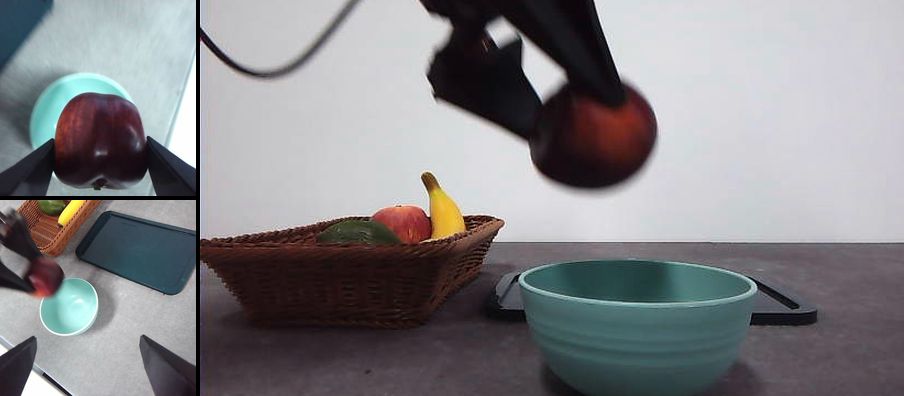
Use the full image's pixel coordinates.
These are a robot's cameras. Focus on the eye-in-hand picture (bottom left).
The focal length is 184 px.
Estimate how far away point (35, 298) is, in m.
0.449
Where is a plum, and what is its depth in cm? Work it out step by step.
Position in the image: (45, 276)
Endpoints: (36, 295), (52, 260)
Size in pixels = √((52 - 36)² + (295 - 260)²) = 38 px
Physical size ≈ 5.3 cm
Distance = focal length · physical size / size in pixels = 184 · 5.3 / 38 = 25.7 cm
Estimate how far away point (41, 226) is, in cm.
54.2
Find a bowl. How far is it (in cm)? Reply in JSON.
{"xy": [69, 308], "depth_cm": 39.6}
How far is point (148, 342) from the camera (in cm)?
10.9
